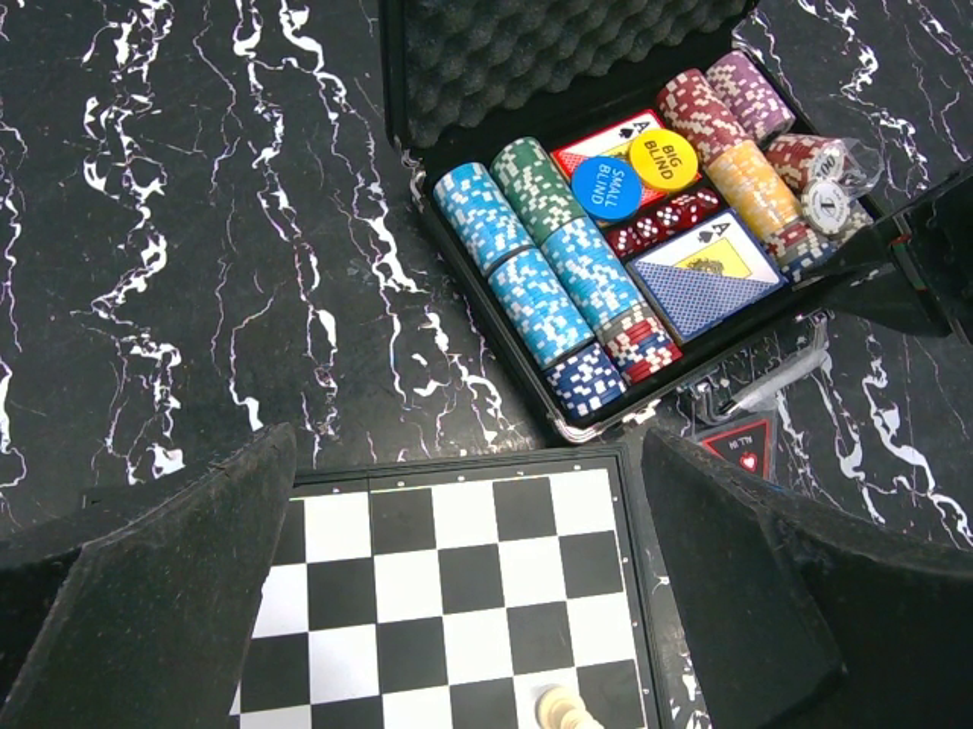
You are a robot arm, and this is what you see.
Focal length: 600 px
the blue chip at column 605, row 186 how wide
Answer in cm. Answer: Probably around 5.0cm.
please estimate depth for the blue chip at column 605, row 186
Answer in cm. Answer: Depth: 40.8cm.
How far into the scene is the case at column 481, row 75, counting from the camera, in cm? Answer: The depth is 36.3cm.
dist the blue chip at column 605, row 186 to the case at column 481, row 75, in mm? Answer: It's about 111mm.
